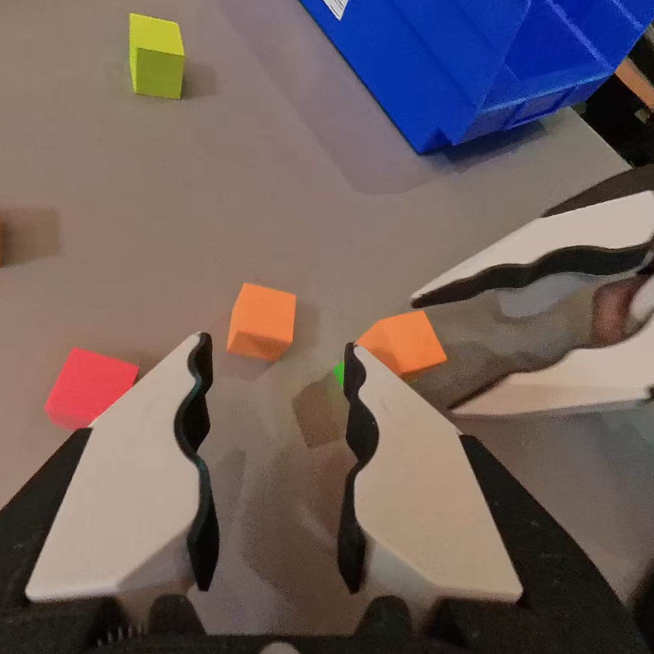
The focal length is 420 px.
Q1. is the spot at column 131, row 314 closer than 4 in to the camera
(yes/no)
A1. no

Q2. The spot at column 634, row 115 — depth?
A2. 59.1 in

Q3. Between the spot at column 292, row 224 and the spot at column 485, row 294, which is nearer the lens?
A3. the spot at column 292, row 224

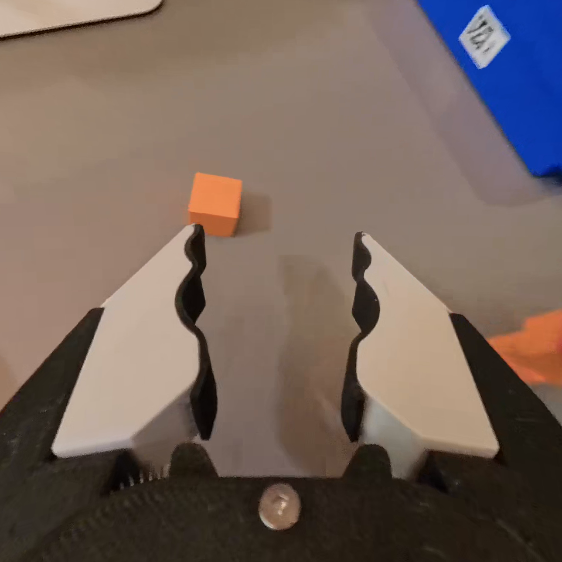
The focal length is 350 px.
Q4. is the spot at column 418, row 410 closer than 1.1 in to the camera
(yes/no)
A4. no

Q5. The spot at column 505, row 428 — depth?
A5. 2.6 in

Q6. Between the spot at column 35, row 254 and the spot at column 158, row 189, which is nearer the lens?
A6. the spot at column 35, row 254

